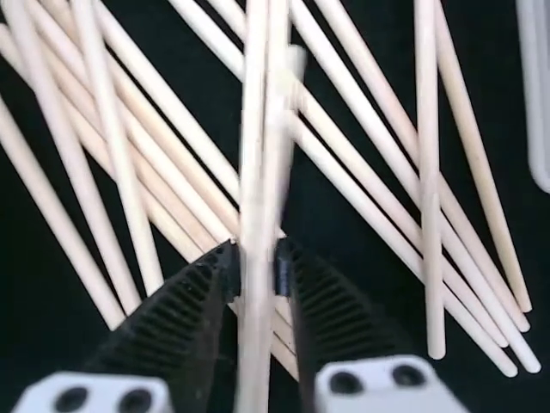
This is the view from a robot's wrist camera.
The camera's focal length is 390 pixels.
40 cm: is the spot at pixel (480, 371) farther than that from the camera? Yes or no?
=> No.
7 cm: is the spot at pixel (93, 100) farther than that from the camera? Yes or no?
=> Yes.
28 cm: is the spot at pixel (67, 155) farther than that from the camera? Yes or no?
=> No.
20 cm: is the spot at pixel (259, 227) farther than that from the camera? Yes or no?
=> No.
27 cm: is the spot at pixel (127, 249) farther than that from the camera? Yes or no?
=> No.
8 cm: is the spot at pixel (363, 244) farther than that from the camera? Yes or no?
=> Yes.
